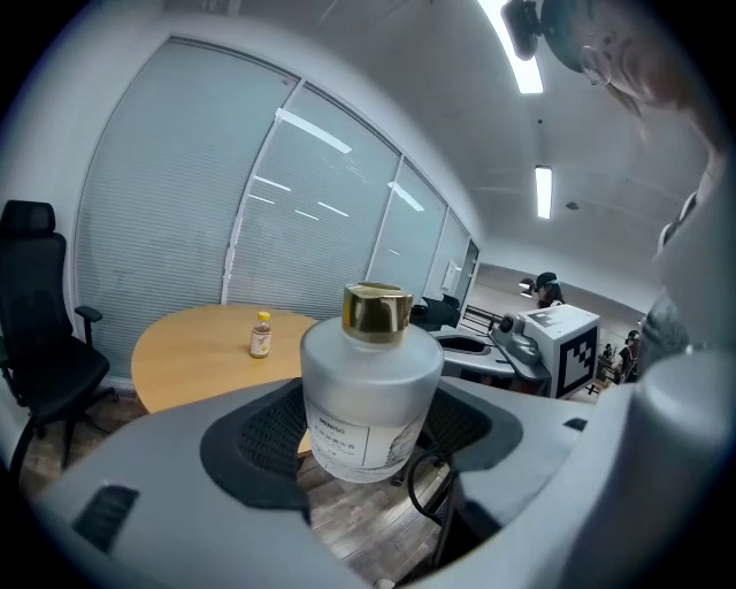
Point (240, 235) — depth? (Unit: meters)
Roughly 0.881 meters.
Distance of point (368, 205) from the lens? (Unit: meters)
Roughly 1.381 meters.
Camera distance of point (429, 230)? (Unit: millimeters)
Roughly 2027 millimeters.
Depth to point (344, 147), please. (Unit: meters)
Roughly 1.086 meters.
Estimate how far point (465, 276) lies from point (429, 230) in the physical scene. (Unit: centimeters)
Roughly 200.6 centimeters.
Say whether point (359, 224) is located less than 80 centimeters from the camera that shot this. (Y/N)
N.
